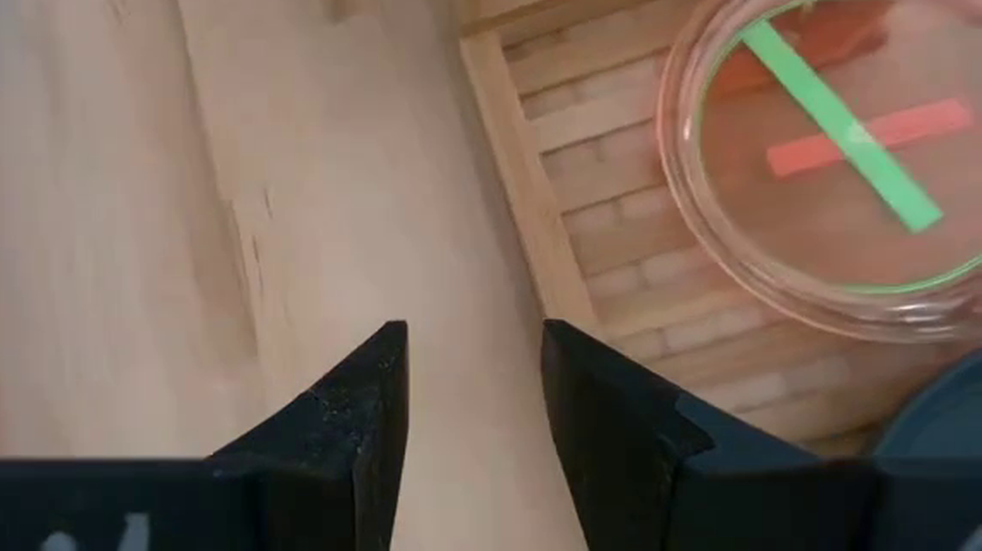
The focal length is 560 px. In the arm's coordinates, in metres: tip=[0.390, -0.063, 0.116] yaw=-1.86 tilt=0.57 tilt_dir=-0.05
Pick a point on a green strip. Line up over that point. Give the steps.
Green strip: at (872, 162)
Going straight down, the gripper lands at: (501, 348)
Error right in the picture ≈ 0.143 m
Error up in the picture ≈ 0.071 m
Picture right, in the arm's axes = (cos(yaw), sin(yaw)) = (cos(-1.86), sin(-1.86)) = (-0.285, -0.958)
Picture up, in the arm's axes = (-sin(yaw), cos(yaw)) = (0.958, -0.285)
Move = error right × picture right + error up × picture up = 0.143 × (-0.285, -0.958) + 0.071 × (0.958, -0.285) = (0.027, -0.157) m
New position = tip + move = (0.390, -0.063) + (0.027, -0.157) = (0.417, -0.220) m
Distance to move = √(0.027² + (-0.157)²) = 0.159 m
Lined up before moving (within 0.02 m)? 0.159 ≥ 0.02, so no
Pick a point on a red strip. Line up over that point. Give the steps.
Red strip: at (938, 119)
Going straight down, the gripper lands at: (501, 348)
Error right in the picture ≈ 0.167 m
Error up in the picture ≈ 0.086 m
Picture right, in the arm's axes = (cos(yaw), sin(yaw)) = (cos(-1.86), sin(-1.86)) = (-0.285, -0.958)
Picture up, in the arm's axes = (-sin(yaw), cos(yaw)) = (0.958, -0.285)
Move = error right × picture right + error up × picture up = 0.167 × (-0.285, -0.958) + 0.086 × (0.958, -0.285) = (0.035, -0.184) m
New position = tip + move = (0.390, -0.063) + (0.035, -0.184) = (0.425, -0.247) m
Distance to move = √(0.035² + (-0.184)²) = 0.187 m
Lined up before moving (within 0.02 m)? 0.187 ≥ 0.02, so no
